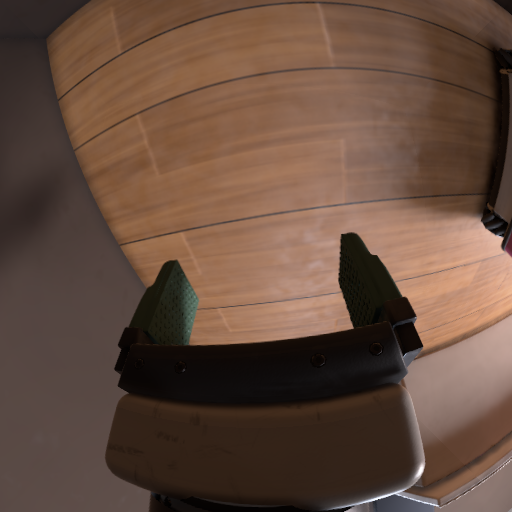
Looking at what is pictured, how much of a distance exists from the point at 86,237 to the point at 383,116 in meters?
0.674

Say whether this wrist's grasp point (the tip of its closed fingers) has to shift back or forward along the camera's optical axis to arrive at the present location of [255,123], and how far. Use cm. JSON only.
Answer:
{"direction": "forward", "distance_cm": 20.8}

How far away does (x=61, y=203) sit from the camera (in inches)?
12.62

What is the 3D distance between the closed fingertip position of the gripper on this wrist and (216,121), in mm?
332

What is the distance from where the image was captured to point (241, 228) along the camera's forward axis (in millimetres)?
477

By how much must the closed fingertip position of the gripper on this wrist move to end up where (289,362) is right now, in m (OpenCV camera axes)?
(0.006, 0.021, -0.073)

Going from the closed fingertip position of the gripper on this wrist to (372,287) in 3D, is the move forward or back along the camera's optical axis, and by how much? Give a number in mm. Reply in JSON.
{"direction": "back", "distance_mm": 51}

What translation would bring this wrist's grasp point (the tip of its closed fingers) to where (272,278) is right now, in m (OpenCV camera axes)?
(0.040, 0.049, 0.438)

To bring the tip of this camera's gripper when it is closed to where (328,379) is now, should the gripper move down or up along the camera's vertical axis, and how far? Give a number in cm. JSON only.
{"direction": "down", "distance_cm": 2.4}

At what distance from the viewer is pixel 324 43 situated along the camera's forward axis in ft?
0.771

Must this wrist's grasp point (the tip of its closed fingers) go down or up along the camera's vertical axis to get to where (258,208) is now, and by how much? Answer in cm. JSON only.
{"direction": "up", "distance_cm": 10.8}

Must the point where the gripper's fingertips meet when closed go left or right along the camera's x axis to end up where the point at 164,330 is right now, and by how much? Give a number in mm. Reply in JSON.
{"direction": "left", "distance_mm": 49}

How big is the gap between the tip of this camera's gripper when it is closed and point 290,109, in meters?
0.332

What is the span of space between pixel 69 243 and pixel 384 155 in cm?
67.5

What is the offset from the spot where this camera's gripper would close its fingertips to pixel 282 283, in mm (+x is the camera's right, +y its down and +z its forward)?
(68, 64, 448)

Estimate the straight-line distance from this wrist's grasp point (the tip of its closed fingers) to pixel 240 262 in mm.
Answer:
408

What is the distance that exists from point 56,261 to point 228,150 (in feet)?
1.325

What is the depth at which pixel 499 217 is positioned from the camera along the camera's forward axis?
32.7cm

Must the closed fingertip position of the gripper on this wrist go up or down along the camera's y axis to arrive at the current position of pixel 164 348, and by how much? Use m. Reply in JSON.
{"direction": "down", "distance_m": 0.024}

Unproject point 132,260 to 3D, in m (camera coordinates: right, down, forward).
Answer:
(-0.343, 0.013, 0.542)
